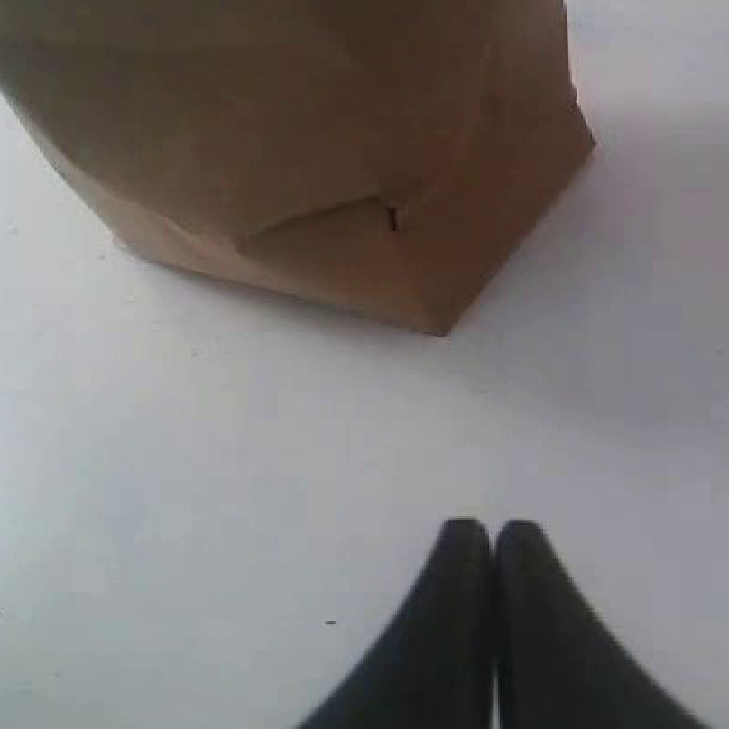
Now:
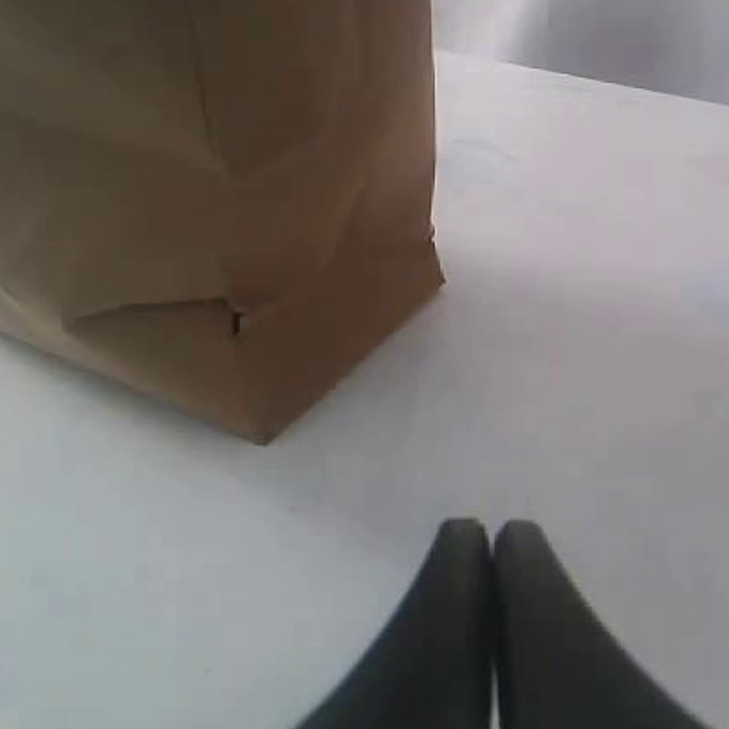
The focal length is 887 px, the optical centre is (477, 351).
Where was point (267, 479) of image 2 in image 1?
[451, 368]
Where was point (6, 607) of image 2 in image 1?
[237, 515]
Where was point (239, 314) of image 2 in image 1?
[393, 210]
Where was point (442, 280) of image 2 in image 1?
[594, 143]
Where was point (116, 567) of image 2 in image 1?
[326, 468]
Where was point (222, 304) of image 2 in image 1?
[376, 201]
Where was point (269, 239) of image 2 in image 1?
[409, 124]
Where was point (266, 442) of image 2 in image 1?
[443, 334]
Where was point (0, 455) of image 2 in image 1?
[206, 381]
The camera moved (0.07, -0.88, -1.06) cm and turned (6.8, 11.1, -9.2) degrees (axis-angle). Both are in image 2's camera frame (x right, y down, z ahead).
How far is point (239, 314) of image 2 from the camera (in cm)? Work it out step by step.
In image 1: (393, 210)
Lens distortion: small
Without the rotation = (393, 210) rotated by (-6.8, -11.1, 9.2) degrees = (233, 287)
Parallax in y = 287 - 314 = -27 px
Pixels from centre = 287 - 351 = -64 px
Depth = (focal length · move down - pixels from centre · move ahead) / parallax = (887 · (-0.88) - (-64) · (-1.06)) / (-27) = (-780.56 - 67.84) / (-27) = -848.4 / (-27) = 31.4 cm
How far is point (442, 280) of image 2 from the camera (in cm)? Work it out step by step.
In image 1: (594, 143)
Lens distortion: small
Without the rotation = (594, 143) rotated by (-6.8, -11.1, 9.2) degrees = (444, 260)
Parallax in y = 260 - 280 = -20 px
Pixels from centre = 260 - 351 = -91 px
Depth = (focal length · move down - pixels from centre · move ahead) / parallax = (887 · (-0.88) - (-91) · (-1.06)) / (-20) = (-780.56 - 96.46) / (-20) = -877.02 / (-20) = 43.9 cm
